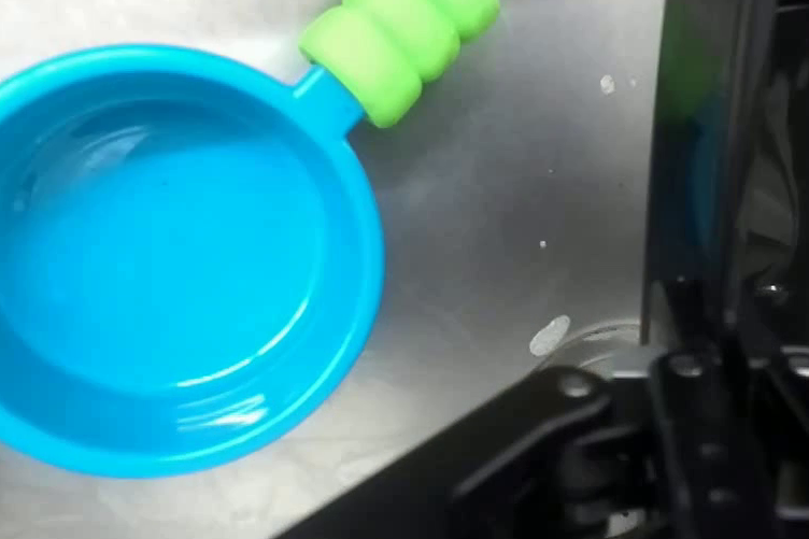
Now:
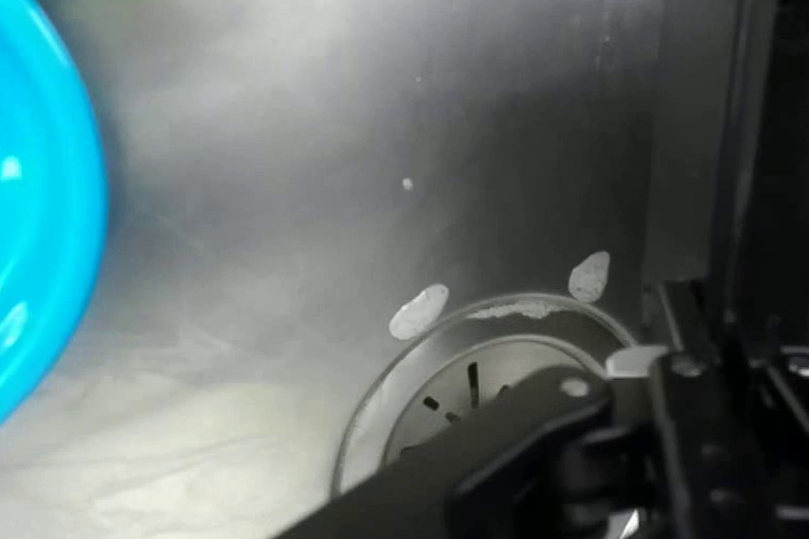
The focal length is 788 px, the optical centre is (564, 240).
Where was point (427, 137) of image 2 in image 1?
[555, 209]
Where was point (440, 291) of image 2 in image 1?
[564, 320]
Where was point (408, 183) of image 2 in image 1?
[543, 243]
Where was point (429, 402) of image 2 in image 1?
hidden
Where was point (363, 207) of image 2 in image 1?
[512, 260]
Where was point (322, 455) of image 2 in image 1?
hidden
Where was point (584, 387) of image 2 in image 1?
on the gripper
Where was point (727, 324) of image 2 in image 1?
on the gripper
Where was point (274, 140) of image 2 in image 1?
[455, 217]
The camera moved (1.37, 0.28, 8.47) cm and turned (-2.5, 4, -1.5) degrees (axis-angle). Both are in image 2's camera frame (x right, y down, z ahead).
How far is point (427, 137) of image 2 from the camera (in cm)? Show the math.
Match in image 1: (555, 209)
Lens distortion: small
With the camera's turn undone = (555, 209) rotated by (2.5, -4, 1.5) degrees = (501, 173)
Parallax in x = 501 − 427 = 74 px
Pixels from centre = 501 − 564 = -63 px
Depth = (focal length × move right − pixels from centre × move ahead) ÷ parallax = (788 × 1.37 − (-63) × 8.47) ÷ 74 = (1079.56 − (-533.61)) ÷ 74 = 1613.17 ÷ 74 = 21.8 cm
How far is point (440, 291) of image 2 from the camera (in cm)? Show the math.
Match in image 1: (564, 320)
Lens distortion: small
With the camera's turn undone = (564, 320) rotated by (2.5, -4, 1.5) degrees = (507, 285)
Parallax in x = 507 − 440 = 67 px
Pixels from centre = 507 − 564 = -57 px
Depth = (focal length × move right − pixels from centre × move ahead) ÷ parallax = (788 × 1.37 − (-57) × 8.47) ÷ 67 = (1079.56 − (-482.79)) ÷ 67 = 1562.35 ÷ 67 = 23.3 cm
